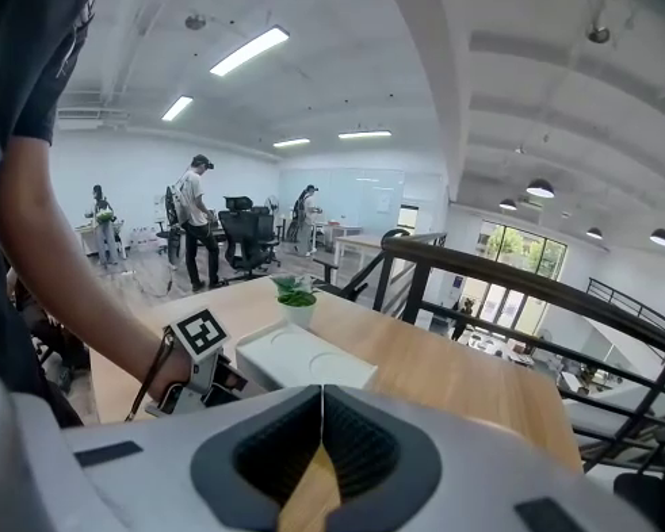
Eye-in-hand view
Judging by depth only, is the surface at (389, 122) nearer to the viewer than the surface at (365, 144)?
(a) Yes
(b) No
a
Compare the surface at (237, 238) with the surface at (255, 274): which one is closer to the camera?
(a) the surface at (237, 238)
(b) the surface at (255, 274)
a
Of the surface at (164, 309) and the surface at (323, 100), which sits deeper in the scene?
(a) the surface at (164, 309)
(b) the surface at (323, 100)
b
Estimate how far from the lens the surface at (321, 106) is.
(a) 7.12 meters
(b) 4.24 meters
b
What is the true 3D distance from the surface at (323, 100) to the surface at (365, 144)?
(a) 0.58 meters
(b) 1.63 meters
(c) 0.97 meters
b
Tell me how far it is between the surface at (255, 274) and the surface at (237, 238).
(a) 0.66 meters
(b) 0.32 meters
a
Let me check the distance from the surface at (389, 122) to the surface at (164, 309).
(a) 3.92 meters
(b) 5.73 meters
b
